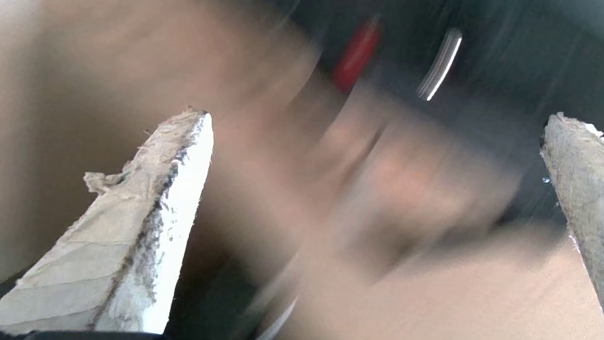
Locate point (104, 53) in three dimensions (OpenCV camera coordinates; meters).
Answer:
(-0.181, -0.108, 0.415)

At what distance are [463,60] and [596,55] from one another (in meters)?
0.058

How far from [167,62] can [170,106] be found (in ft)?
0.133

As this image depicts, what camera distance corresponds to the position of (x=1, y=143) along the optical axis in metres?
0.486

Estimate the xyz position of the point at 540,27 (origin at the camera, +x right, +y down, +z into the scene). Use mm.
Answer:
(107, -63, 183)

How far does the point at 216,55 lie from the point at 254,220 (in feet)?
0.532

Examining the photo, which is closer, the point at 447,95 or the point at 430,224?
the point at 447,95

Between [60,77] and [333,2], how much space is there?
0.339 meters

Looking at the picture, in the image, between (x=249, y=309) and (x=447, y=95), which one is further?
(x=249, y=309)

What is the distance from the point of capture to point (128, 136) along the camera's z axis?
1.449 ft

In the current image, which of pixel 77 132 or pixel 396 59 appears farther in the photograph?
pixel 77 132

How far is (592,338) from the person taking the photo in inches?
15.55

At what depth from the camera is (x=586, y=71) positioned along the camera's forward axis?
0.184 metres

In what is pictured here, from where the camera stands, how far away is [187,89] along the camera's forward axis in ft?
1.336

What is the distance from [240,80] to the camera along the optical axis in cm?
39.0

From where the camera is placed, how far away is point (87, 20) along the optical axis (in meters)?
0.407

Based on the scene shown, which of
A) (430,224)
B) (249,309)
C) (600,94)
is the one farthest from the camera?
(249,309)

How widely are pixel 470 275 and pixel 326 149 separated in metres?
0.181

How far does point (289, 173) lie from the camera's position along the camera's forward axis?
16.21 inches

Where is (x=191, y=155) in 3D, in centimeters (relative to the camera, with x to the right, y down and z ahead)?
(-2.6, -0.3, 10.6)

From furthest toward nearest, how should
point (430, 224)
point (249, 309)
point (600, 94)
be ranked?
point (249, 309), point (430, 224), point (600, 94)

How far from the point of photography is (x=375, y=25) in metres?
0.204

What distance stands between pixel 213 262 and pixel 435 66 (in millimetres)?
344
